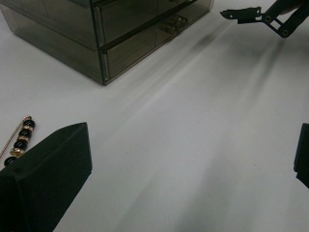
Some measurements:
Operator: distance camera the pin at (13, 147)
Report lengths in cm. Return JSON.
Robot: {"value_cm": 14.7}
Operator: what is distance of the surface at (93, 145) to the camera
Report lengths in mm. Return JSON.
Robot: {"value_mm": 158}
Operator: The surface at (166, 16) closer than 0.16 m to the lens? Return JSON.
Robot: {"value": false}
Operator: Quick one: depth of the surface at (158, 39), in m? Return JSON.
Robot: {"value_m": 0.232}
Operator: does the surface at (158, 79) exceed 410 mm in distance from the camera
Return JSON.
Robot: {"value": false}
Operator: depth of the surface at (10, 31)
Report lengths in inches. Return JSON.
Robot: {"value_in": 9.6}
